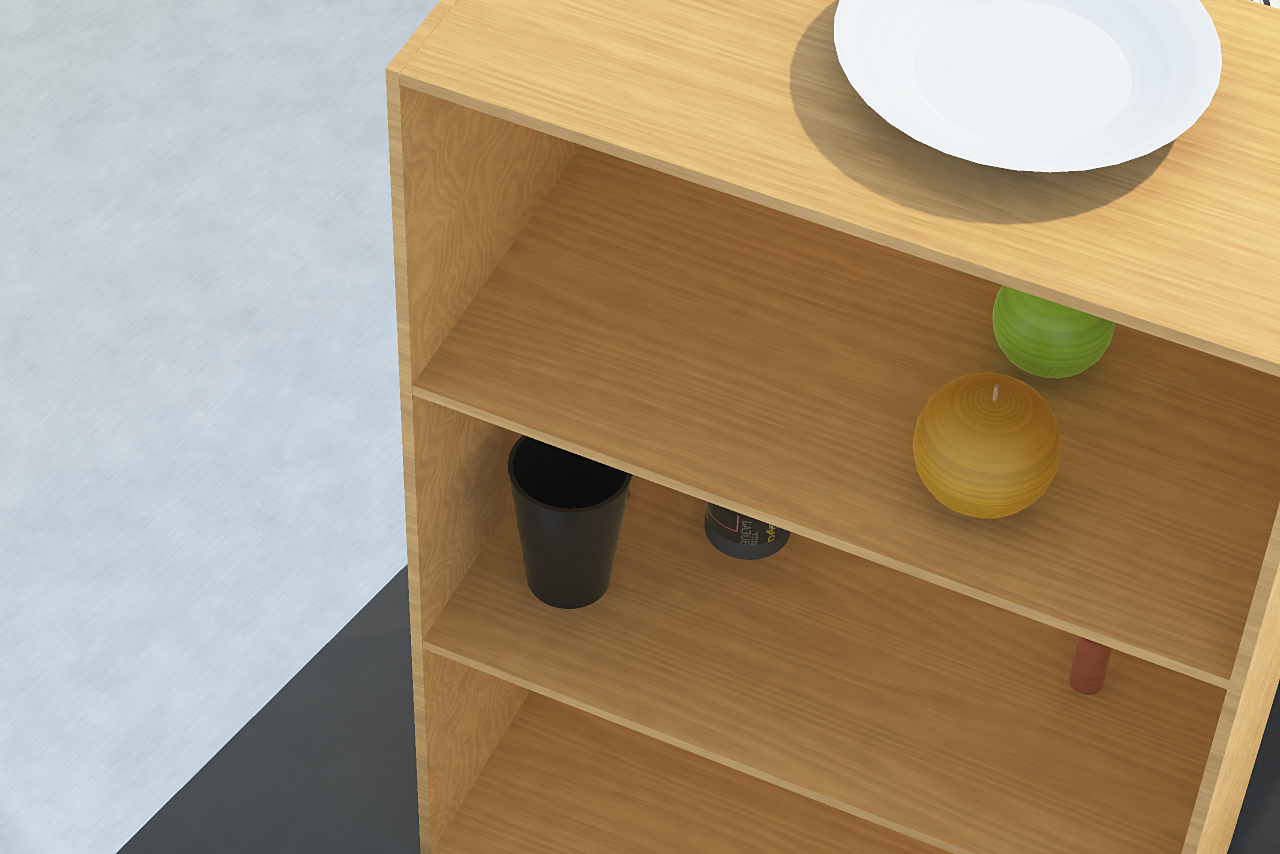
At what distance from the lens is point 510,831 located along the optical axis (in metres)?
2.059

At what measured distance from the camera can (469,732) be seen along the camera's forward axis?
2035mm

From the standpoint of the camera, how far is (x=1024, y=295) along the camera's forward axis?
1685mm

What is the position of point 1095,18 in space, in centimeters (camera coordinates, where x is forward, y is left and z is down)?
(157.1, -23.6, -21.2)

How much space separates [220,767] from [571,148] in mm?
547

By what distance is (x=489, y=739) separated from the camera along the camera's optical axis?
2.086 m

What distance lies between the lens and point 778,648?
1.879 meters

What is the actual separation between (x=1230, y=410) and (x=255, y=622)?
1705mm

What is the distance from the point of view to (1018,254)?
1.458 m

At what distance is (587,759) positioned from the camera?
210.2 cm

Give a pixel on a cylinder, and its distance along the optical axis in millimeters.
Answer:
(1089, 666), 1841 millimeters

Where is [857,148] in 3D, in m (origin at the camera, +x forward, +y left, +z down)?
(1.506, -0.108, -0.139)

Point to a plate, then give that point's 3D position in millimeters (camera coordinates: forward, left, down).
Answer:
[1033, 75], at (1541, -200, -179)

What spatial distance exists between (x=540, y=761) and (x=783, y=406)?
19.29 inches

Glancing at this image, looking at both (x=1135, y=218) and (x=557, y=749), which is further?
(x=557, y=749)

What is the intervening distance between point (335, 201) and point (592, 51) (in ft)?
7.053

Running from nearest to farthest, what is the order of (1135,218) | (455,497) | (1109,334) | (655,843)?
(1135,218) < (1109,334) < (455,497) < (655,843)

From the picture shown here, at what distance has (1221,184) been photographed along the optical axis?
4.906ft
